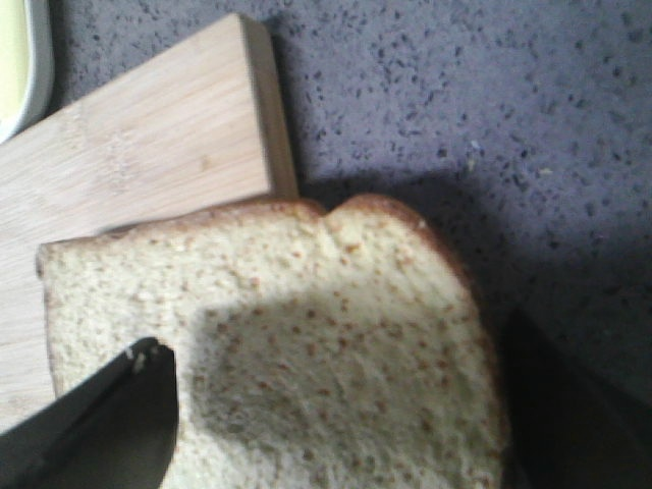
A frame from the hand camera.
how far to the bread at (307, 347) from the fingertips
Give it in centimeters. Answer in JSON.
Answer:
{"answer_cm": 0.9}
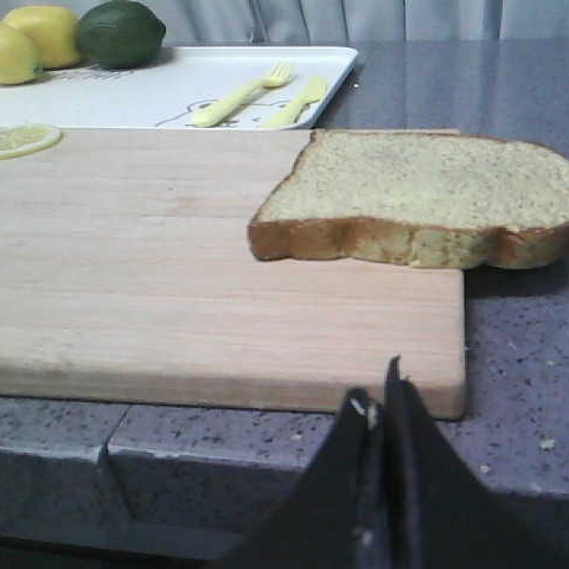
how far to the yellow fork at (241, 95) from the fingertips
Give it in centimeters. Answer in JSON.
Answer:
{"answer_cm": 42.8}
